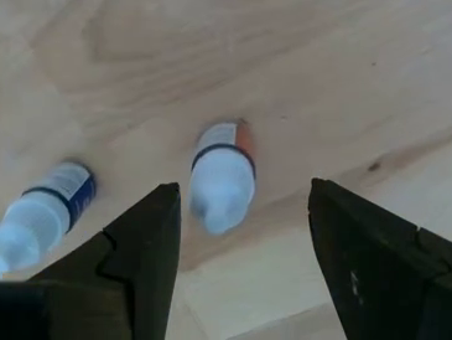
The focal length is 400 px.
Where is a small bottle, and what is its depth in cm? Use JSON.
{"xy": [223, 170], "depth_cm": 10.5}
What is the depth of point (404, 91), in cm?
12.6
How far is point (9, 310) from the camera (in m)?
0.035
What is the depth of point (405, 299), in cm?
6.3
